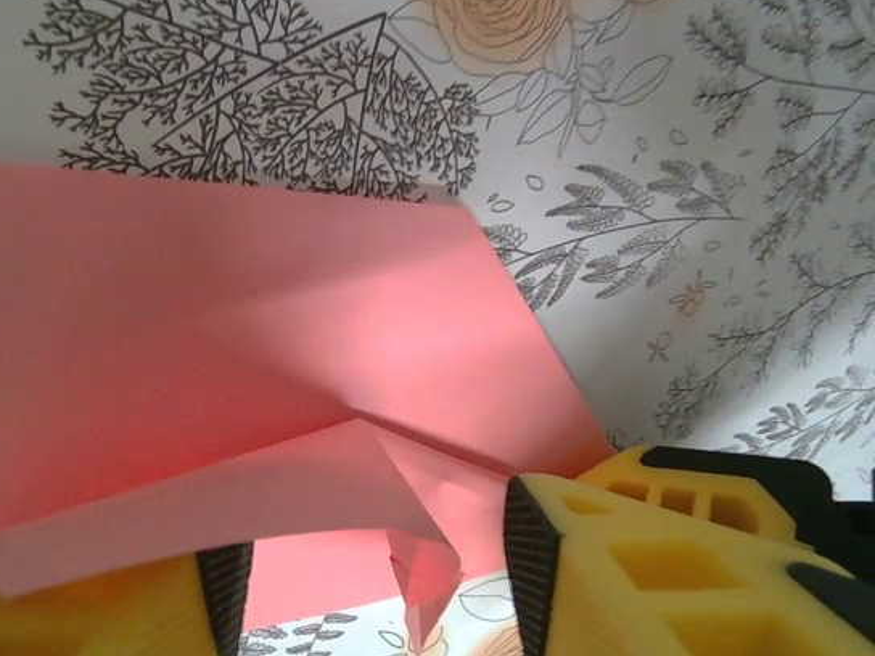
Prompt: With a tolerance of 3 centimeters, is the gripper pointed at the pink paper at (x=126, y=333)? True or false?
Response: false

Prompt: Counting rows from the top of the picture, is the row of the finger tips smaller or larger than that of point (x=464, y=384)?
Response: larger

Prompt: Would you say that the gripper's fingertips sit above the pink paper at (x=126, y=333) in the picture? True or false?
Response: false

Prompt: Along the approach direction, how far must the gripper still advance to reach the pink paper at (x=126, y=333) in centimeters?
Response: 2.6 centimeters

